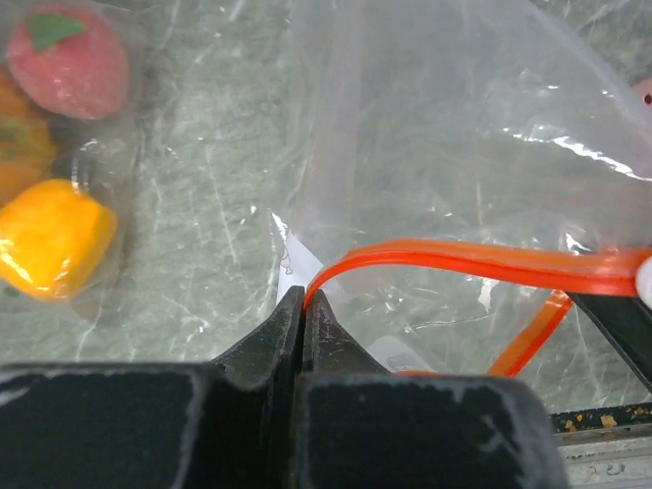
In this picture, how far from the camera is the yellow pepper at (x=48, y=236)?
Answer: 26.4 cm
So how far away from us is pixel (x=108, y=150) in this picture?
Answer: 32.4 cm
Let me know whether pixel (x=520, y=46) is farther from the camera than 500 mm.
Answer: no
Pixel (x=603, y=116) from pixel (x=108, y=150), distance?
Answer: 41.4 cm
